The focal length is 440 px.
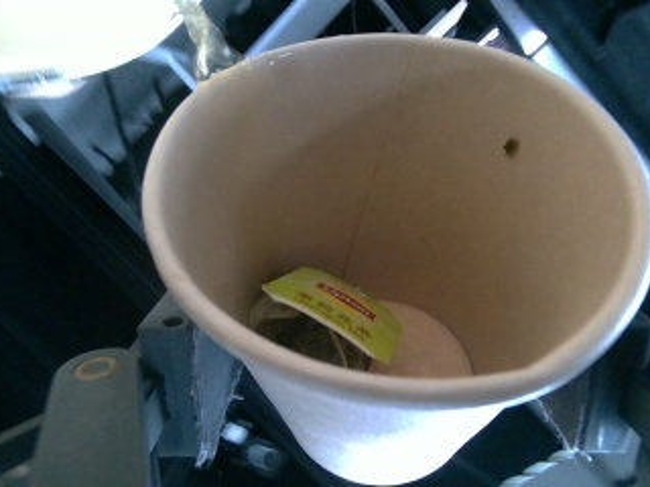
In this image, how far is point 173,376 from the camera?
0.07 metres

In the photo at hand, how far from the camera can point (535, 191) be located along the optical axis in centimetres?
7.7

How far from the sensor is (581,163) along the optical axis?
2.61 inches

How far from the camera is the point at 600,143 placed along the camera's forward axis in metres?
0.06

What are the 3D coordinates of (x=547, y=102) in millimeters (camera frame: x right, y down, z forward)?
(36, -23, 71)

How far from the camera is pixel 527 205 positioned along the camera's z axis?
0.08m

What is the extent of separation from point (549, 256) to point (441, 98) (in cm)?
3.5

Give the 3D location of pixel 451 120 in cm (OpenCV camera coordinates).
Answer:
(2.4, -2.4, 8.4)

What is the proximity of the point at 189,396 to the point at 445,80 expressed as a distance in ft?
0.23

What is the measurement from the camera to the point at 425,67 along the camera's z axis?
0.08 metres

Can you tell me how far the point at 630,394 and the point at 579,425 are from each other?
0.033ft

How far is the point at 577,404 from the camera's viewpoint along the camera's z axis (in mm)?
74

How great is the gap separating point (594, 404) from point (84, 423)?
0.08m

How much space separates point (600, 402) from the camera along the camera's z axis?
2.78 inches
